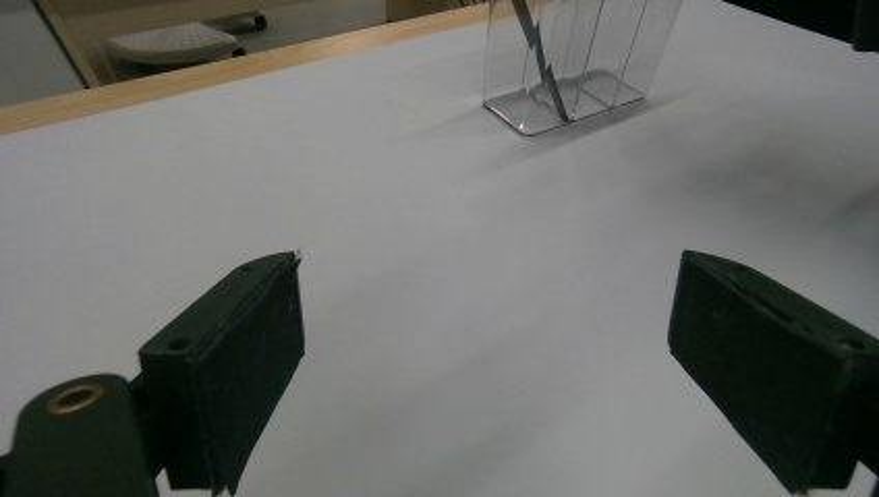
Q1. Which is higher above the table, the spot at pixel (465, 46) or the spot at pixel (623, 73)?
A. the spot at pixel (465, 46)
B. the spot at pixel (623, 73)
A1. B

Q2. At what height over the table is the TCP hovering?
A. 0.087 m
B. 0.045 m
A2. A

